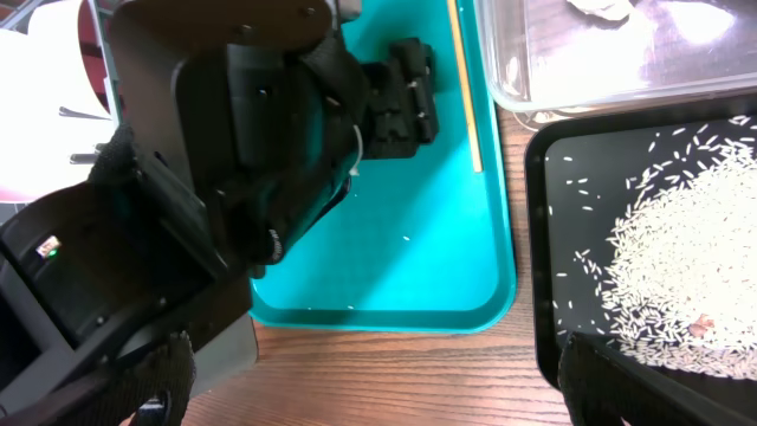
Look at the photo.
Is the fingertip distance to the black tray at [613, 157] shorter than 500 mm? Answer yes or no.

Yes

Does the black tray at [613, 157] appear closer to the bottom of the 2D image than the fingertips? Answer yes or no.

No

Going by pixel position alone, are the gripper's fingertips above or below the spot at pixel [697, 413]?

Above

